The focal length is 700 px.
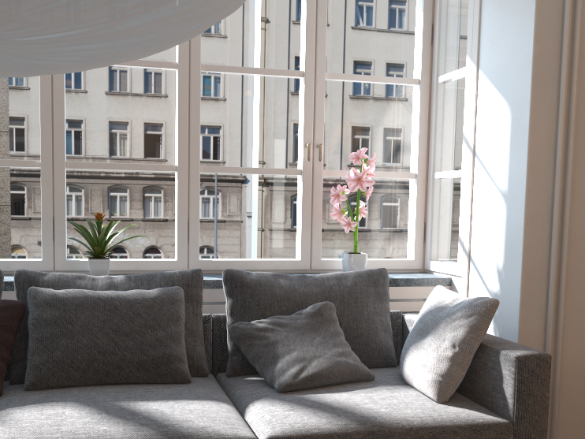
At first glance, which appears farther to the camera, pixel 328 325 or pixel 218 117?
pixel 218 117

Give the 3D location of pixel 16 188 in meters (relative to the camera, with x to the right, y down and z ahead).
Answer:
(-22.45, -2.51, 56.36)

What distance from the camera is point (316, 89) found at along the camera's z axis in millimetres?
3895

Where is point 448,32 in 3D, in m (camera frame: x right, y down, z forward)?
(6.39, -7.66, 29.68)

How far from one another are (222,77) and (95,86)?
1031 centimetres

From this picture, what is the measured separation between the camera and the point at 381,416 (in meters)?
2.49

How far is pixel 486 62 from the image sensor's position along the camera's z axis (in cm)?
355

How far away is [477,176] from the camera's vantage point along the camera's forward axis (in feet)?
11.8

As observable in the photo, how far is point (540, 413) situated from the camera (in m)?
2.57

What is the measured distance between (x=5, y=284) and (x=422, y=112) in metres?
2.43

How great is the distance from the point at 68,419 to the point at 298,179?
107 ft

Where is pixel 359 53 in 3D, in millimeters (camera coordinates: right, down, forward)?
(4949, -12376, 53489)

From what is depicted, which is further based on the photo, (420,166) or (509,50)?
(420,166)

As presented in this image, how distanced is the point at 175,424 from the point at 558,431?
6.34 feet

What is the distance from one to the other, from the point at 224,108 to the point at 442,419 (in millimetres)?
55524

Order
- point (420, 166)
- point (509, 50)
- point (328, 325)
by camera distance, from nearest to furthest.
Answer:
point (328, 325), point (509, 50), point (420, 166)

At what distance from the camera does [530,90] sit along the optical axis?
3.18 meters

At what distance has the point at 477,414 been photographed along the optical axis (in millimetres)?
2570

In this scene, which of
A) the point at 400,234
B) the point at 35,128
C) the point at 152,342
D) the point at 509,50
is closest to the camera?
the point at 152,342

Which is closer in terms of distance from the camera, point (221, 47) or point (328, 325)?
point (328, 325)

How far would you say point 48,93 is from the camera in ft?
11.5

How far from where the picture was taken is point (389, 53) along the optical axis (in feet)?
174

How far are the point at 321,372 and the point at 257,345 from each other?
31cm
